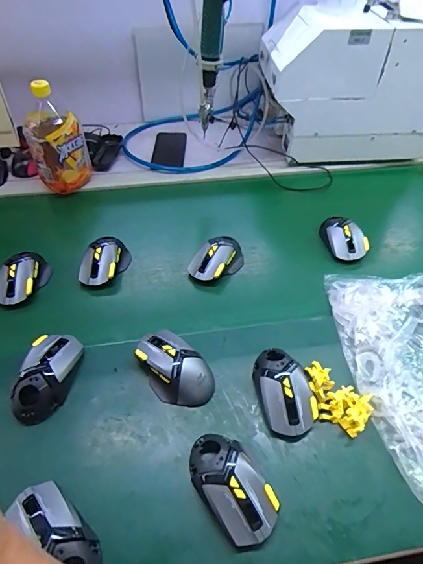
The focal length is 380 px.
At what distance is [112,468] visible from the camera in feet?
1.487

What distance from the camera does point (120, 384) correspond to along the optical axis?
0.521m

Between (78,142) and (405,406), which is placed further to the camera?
(78,142)

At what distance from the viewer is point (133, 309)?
2.047 feet

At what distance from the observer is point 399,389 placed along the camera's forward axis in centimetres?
49.4

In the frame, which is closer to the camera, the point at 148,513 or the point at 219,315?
the point at 148,513

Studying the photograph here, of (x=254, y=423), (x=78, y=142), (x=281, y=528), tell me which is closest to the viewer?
(x=281, y=528)

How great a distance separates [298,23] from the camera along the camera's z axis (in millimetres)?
747

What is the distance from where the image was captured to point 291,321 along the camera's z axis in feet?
1.906

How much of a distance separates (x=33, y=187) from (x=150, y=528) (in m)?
0.742

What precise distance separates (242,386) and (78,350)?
9.09 inches

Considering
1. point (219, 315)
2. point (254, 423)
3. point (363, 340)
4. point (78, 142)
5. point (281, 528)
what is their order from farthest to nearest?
point (78, 142)
point (219, 315)
point (363, 340)
point (254, 423)
point (281, 528)

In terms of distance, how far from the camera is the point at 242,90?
92.3 centimetres

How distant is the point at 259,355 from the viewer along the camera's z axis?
53.6 centimetres

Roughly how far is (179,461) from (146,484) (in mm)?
43

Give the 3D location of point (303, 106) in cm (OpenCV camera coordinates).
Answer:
(18.5, -35.2, 76.2)

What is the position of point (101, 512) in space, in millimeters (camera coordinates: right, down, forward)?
(-122, 256, 421)

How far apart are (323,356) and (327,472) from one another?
0.149m

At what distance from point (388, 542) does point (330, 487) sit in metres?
0.073

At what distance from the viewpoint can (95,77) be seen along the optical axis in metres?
1.026

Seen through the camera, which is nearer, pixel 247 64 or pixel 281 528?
pixel 281 528

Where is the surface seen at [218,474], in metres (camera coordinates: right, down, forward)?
(0.007, 0.209, 0.412)

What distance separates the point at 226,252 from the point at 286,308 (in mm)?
136
